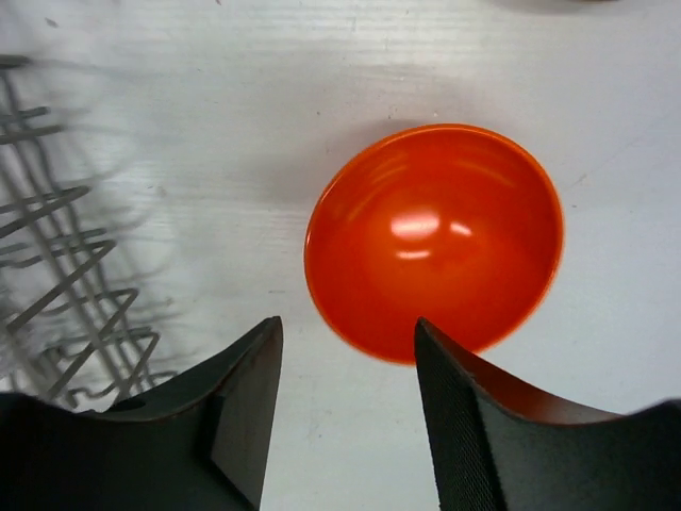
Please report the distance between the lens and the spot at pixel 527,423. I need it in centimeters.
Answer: 5.7
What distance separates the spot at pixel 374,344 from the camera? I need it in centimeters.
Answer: 20.0
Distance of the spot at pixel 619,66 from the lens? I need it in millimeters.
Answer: 200
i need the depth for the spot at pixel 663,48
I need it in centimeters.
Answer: 19.8
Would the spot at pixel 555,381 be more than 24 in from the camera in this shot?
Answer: No.
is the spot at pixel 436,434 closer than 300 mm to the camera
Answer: Yes.
